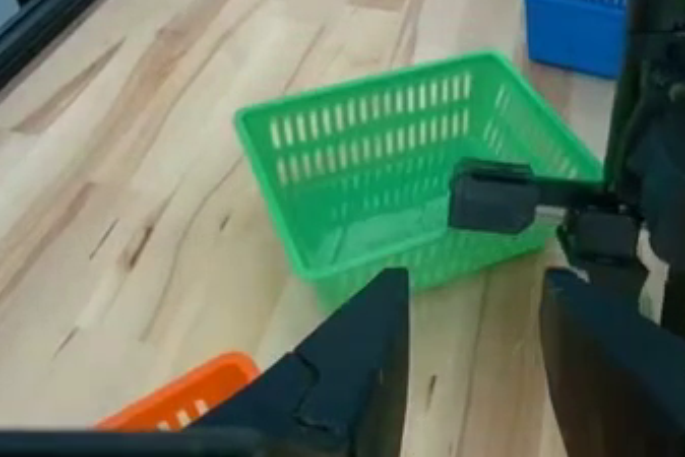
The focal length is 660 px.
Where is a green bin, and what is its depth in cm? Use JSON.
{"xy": [358, 143], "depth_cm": 33.4}
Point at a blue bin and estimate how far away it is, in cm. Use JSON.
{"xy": [580, 35], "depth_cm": 42.9}
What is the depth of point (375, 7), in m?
0.502
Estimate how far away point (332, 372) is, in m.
0.070
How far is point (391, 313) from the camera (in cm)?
8.7
